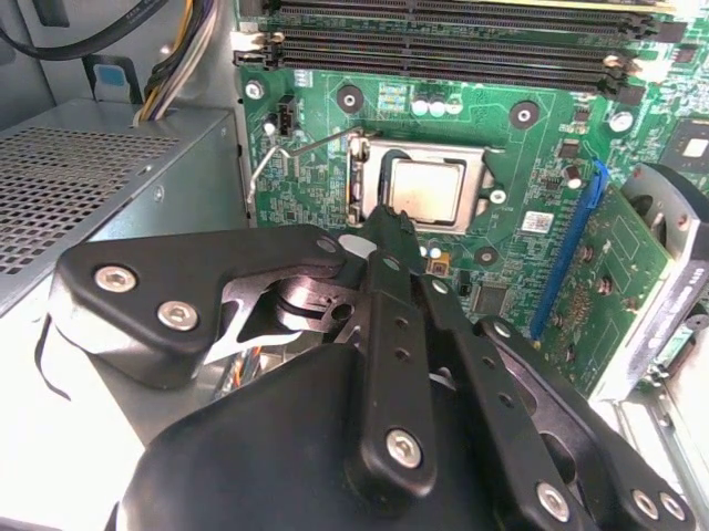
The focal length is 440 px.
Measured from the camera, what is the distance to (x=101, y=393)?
0.220 feet

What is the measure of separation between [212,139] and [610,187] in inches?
6.84

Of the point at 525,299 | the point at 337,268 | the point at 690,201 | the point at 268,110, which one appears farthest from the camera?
the point at 525,299

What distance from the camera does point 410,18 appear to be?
0.547 ft

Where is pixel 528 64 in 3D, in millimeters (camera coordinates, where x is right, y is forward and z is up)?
(69, 170, 78)

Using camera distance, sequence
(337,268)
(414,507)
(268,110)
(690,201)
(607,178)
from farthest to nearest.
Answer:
(268,110), (607,178), (690,201), (337,268), (414,507)

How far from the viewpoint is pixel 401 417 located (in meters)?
0.068

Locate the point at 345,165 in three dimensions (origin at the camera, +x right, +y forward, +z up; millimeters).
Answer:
(-4, 215, 48)

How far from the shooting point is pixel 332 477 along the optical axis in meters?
0.063

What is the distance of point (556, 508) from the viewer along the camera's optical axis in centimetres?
6.5

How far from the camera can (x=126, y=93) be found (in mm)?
218

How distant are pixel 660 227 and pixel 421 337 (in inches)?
4.52

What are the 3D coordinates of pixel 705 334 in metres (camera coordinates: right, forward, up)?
(0.194, 0.239, -0.040)

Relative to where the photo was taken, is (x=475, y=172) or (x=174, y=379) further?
(x=475, y=172)

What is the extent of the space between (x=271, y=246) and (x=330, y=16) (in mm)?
115

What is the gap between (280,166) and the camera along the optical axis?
221 mm

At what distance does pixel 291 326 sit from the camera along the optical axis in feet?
0.373

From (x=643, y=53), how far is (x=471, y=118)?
6.6cm

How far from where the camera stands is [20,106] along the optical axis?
21.5cm

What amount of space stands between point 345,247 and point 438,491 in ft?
0.253

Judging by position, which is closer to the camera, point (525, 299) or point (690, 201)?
point (690, 201)

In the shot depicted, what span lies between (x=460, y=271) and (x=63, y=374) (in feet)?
0.658

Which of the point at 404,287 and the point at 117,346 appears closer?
the point at 117,346
